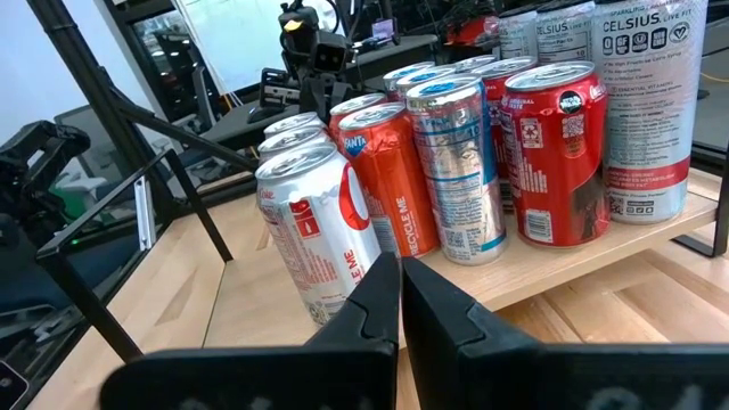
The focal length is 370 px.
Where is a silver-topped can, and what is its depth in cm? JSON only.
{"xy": [447, 101], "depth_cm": 23.3}
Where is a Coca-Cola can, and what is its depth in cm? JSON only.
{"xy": [312, 206], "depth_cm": 21.4}
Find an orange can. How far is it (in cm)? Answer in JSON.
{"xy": [376, 130], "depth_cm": 26.3}
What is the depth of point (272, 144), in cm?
28.8
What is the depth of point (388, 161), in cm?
26.9
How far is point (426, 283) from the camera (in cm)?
8.4
